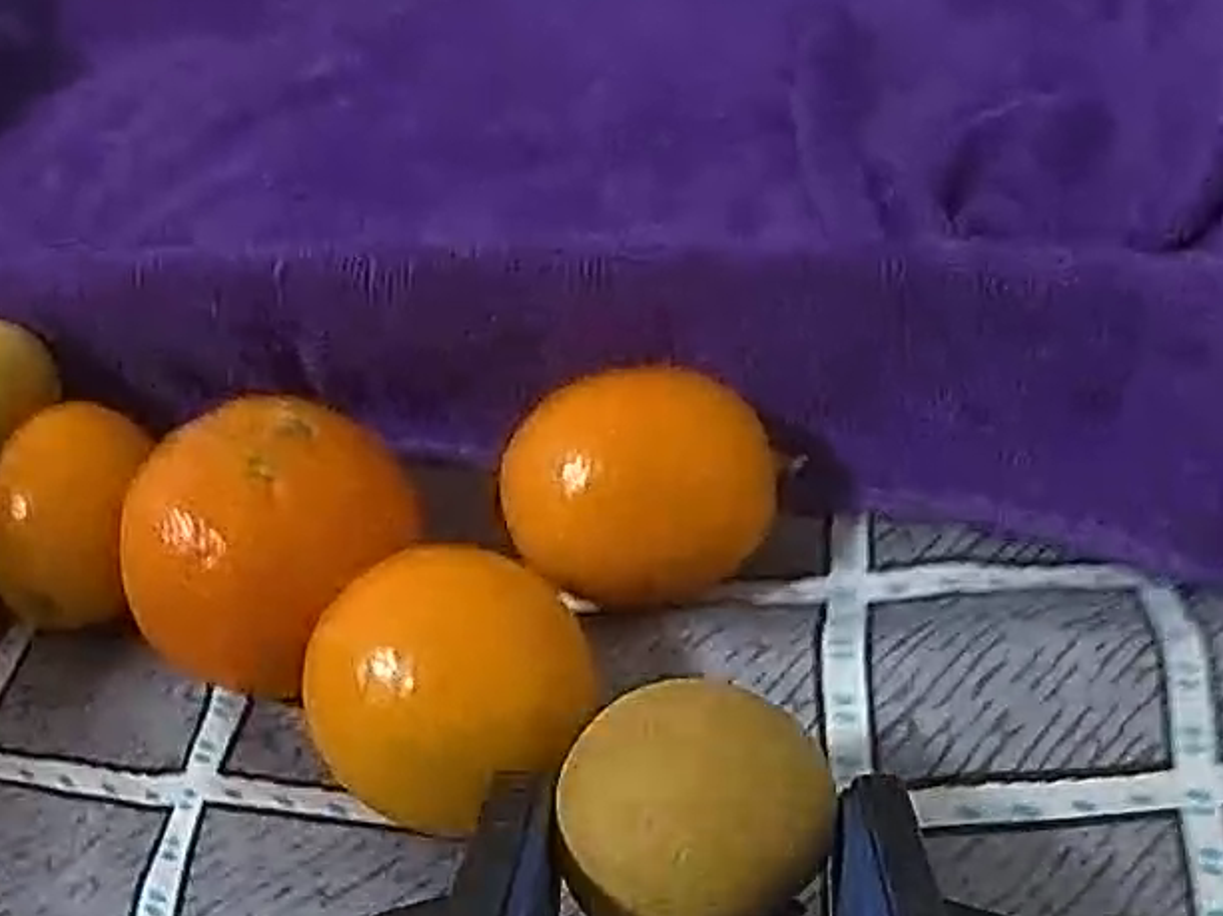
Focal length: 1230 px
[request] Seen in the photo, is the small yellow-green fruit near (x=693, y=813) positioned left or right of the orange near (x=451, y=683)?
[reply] right
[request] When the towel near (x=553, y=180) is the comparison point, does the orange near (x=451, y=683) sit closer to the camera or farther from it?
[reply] closer
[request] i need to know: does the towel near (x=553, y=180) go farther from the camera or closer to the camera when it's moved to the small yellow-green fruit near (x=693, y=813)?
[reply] closer
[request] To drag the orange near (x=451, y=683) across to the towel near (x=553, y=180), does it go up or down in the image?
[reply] up
